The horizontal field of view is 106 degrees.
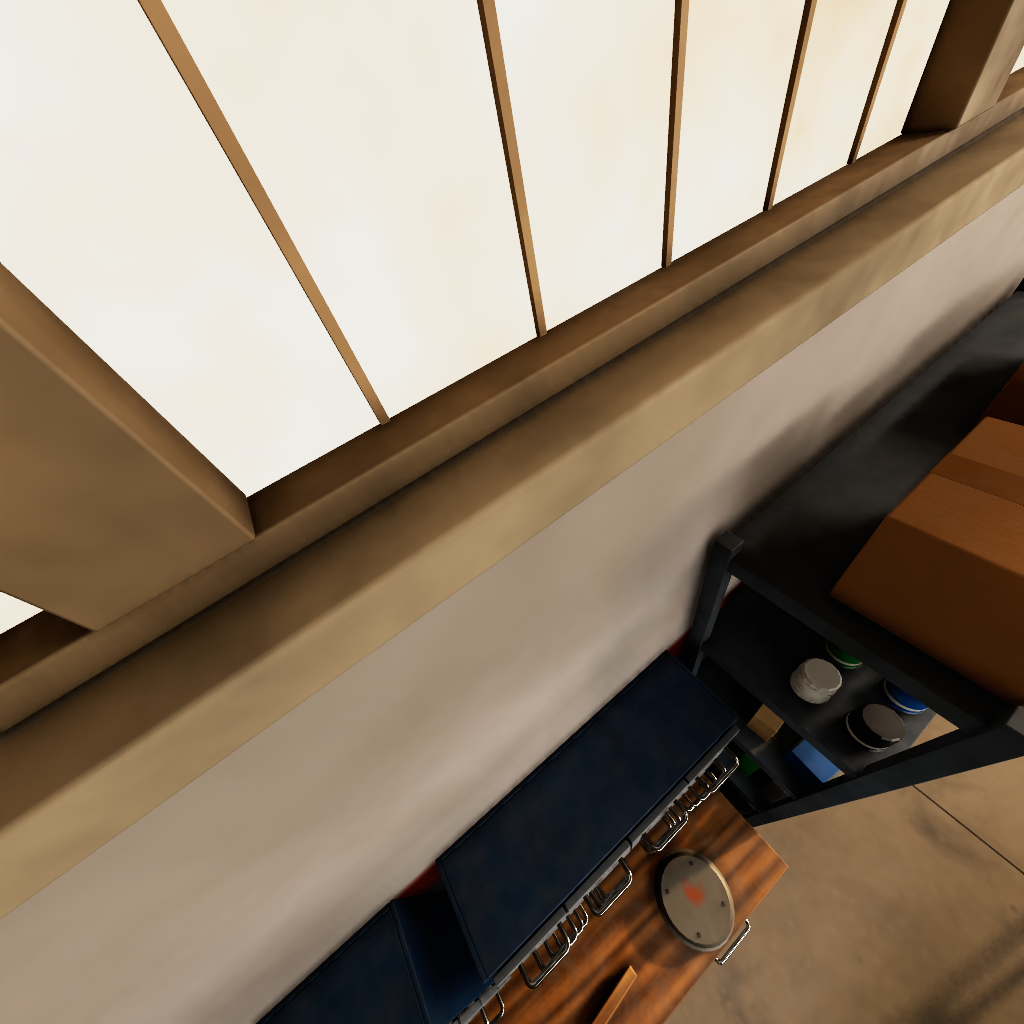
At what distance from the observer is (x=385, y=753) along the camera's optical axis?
0.464m

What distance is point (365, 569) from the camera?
25.5 cm

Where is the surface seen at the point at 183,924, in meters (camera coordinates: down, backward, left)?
(0.442, -0.413, 0.352)

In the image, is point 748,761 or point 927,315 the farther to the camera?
point 748,761

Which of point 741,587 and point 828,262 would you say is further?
point 741,587

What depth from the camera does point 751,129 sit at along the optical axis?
0.377 m

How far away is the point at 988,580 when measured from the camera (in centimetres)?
43.4

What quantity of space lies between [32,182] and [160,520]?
0.522 feet

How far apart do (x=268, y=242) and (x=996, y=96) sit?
0.888 m

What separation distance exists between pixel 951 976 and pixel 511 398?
254.8 centimetres

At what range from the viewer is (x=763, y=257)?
1.326 feet

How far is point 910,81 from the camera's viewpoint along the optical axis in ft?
1.553

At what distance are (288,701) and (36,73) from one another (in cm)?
32.5

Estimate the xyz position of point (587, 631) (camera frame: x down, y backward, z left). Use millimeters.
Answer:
(194, -624, -122)

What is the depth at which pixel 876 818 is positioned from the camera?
164.8cm

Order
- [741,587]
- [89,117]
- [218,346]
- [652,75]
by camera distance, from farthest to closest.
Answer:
1. [741,587]
2. [652,75]
3. [218,346]
4. [89,117]

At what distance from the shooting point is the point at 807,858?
161.7 cm

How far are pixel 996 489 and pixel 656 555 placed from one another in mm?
404

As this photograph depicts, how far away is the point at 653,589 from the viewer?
697 mm

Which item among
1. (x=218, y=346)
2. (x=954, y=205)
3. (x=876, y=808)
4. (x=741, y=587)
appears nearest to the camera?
(x=218, y=346)

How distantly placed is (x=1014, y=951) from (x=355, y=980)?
2273mm

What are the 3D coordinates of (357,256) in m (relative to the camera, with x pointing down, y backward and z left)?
(-0.168, -0.253, 0.101)

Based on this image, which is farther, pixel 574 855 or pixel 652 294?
pixel 574 855
